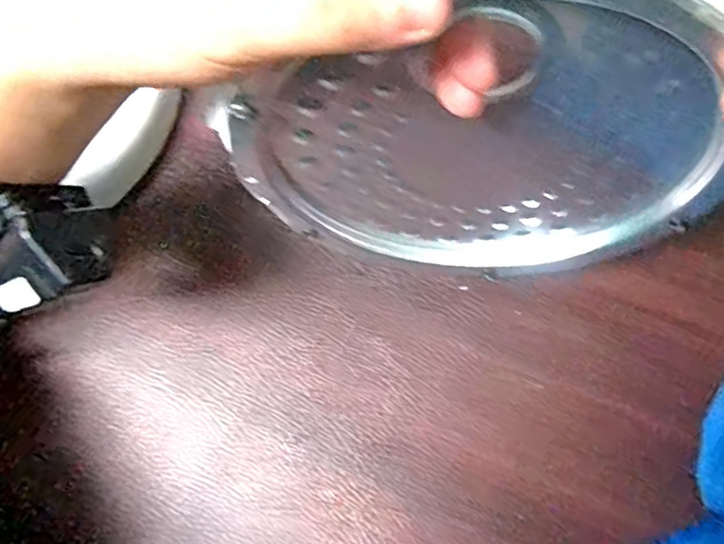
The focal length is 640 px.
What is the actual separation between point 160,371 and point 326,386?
87mm

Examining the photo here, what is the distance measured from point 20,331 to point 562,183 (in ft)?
0.924

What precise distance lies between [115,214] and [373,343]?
0.164 metres

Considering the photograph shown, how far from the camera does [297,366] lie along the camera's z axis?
13.30 inches

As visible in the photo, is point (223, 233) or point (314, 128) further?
point (223, 233)

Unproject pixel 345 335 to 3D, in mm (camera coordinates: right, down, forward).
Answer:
(-8, 32, 340)

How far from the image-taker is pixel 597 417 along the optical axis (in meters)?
0.322

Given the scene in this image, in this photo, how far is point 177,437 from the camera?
0.333m

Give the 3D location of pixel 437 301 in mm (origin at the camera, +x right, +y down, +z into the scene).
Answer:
(40, 15, 340)

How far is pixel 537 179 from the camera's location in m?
0.247

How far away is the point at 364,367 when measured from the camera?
0.334 metres

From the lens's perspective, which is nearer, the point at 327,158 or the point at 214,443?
the point at 327,158

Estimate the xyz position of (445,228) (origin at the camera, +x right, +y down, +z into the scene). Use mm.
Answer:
(38, -20, 284)

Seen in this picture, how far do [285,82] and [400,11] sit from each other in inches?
2.62

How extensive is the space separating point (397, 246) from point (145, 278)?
0.148 metres

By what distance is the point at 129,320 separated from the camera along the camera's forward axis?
0.350m

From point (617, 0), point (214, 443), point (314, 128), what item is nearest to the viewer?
point (617, 0)

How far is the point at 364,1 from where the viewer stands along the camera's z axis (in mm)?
145

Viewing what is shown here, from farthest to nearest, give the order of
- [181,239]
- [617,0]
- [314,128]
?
[181,239], [314,128], [617,0]

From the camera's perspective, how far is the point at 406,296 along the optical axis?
34.2cm

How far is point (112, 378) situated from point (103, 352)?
0.049ft

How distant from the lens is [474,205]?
0.266m

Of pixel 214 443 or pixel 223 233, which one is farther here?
pixel 223 233
